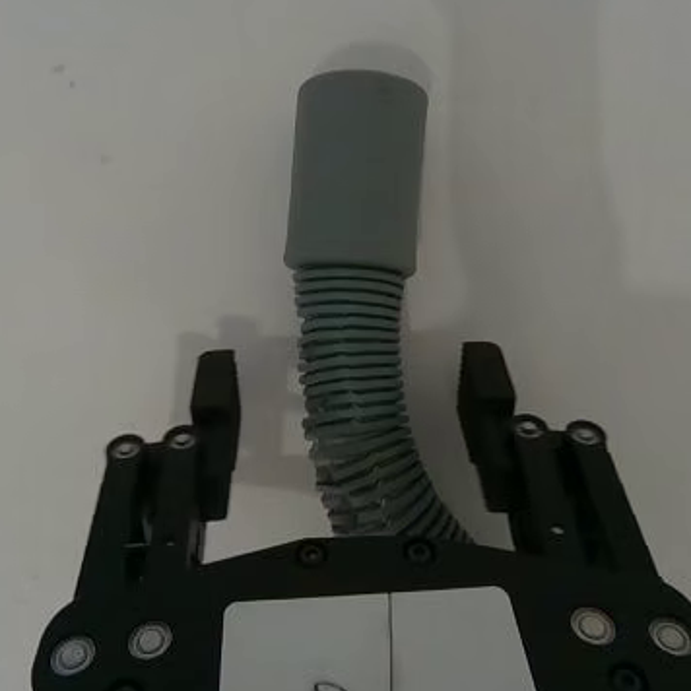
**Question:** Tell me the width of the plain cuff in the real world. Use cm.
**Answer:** I'd estimate 2.5 cm.

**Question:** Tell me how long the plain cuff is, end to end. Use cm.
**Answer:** About 3.6 cm.

